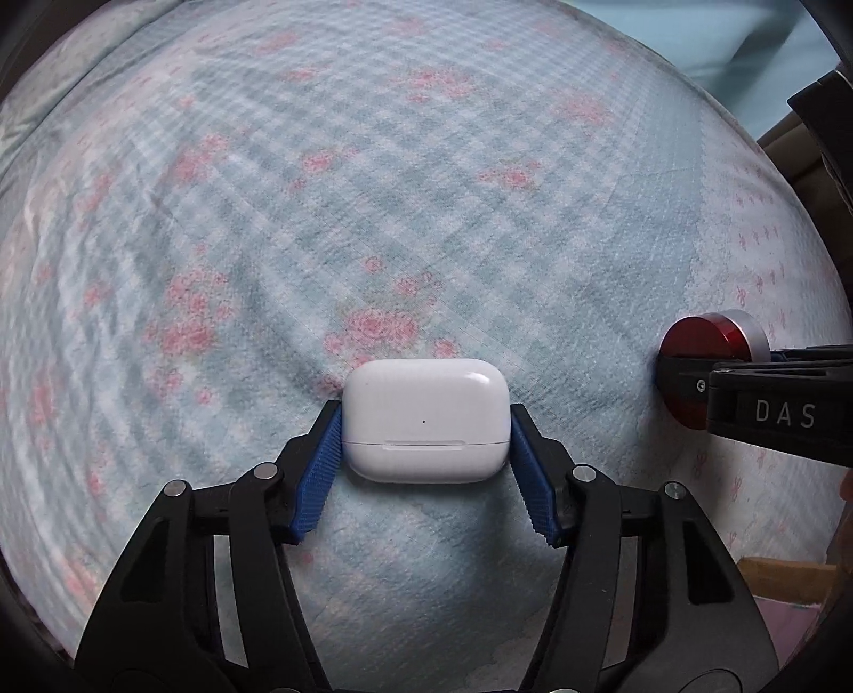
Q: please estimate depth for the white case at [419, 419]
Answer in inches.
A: 4.1 inches
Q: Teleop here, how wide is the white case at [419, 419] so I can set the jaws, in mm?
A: 55 millimetres
